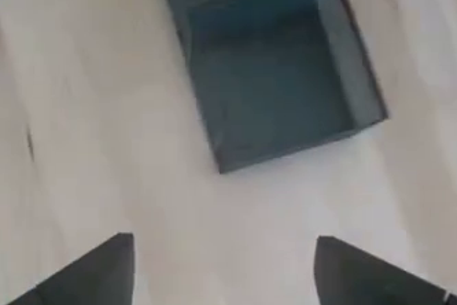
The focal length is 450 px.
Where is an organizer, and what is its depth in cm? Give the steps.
Location: (276, 69)
Edge pixels: (185, 59), (350, 11)
Size in pixels = √((350 − 185)² + (59 − 11)²) = 172 px
True size ≈ 11.3 cm
Distance = focal length × true size ÷ size in pixels = 450 × 11.3 ÷ 172 = 29.6 cm
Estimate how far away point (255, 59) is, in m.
0.321
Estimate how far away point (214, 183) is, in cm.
31.7
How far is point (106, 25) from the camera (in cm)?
32.3
